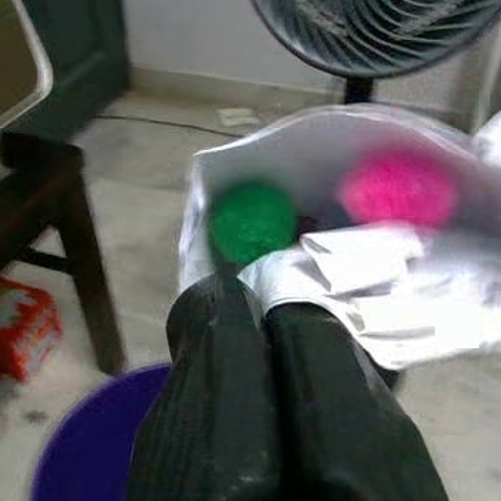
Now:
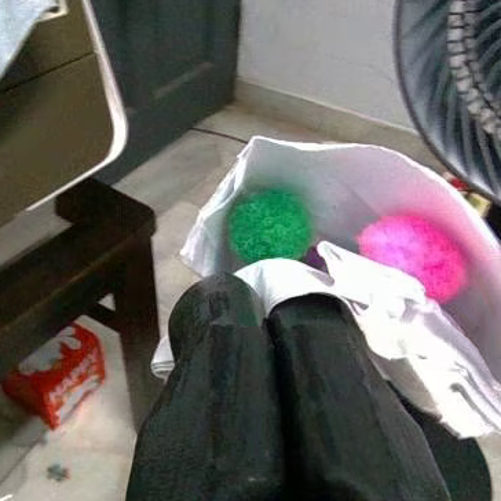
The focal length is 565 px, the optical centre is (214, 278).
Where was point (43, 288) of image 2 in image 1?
[4, 211]
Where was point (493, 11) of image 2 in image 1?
out of view
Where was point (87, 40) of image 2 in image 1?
[9, 0]
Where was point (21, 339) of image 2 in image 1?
out of view
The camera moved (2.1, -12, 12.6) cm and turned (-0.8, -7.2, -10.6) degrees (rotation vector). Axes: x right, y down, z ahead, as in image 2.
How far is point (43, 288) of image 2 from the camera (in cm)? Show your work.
Match in image 1: (4, 211)
Lens distortion: small
With the camera's turn undone = (4, 211) rotated by (0.8, 7.2, 10.6) degrees = (97, 176)
Shift in y = 176 - 288 = -112 px
Pixels from centre = 176 - 278 = -102 px
Depth = (focal length * move down - pixels from centre * move ahead) / shift = (565 * (-12) - (-102) * 12.6) / (-112) = (-6780 - (-1285.2)) / (-112) = -5494.8 / (-112) = 49.1 cm
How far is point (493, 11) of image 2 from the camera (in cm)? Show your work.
Match in image 1: out of view, so can't triangulate
Depth by eye: about 34.7 cm
